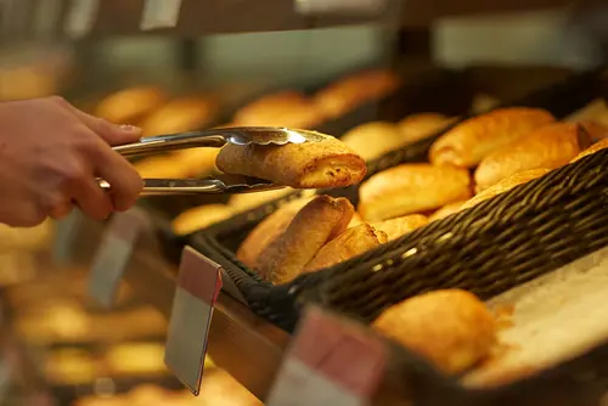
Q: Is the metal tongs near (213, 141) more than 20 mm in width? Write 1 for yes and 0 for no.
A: 1
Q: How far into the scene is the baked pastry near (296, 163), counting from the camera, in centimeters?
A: About 91.8 cm
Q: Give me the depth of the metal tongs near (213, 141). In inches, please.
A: About 37.5 in
